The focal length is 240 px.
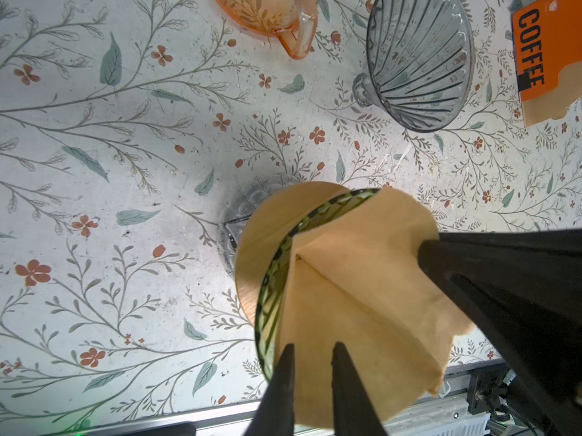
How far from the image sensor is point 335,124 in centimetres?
25.9

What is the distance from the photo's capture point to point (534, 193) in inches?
14.49

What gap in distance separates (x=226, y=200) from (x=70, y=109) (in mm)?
125

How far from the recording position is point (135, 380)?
234mm

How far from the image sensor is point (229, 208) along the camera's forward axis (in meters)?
0.238

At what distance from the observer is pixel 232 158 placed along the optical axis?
23.4 centimetres

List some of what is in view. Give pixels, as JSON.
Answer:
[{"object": "upright green-glass dripper", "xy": [271, 299]}]

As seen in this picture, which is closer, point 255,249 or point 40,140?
point 255,249

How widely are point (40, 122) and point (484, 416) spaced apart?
2.215 ft

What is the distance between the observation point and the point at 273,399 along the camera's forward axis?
0.068m

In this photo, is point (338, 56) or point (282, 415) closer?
point (282, 415)

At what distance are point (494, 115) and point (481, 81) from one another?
50 millimetres

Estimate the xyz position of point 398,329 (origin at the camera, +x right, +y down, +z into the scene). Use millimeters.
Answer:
(57, 55, 125)

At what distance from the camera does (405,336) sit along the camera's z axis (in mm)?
123

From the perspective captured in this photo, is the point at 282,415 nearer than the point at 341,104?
Yes

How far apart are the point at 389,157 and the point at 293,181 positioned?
4.83 inches

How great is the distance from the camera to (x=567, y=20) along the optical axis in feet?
0.863

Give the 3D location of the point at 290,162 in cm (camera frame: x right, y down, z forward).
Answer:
(0.0, -5.2, 24.9)
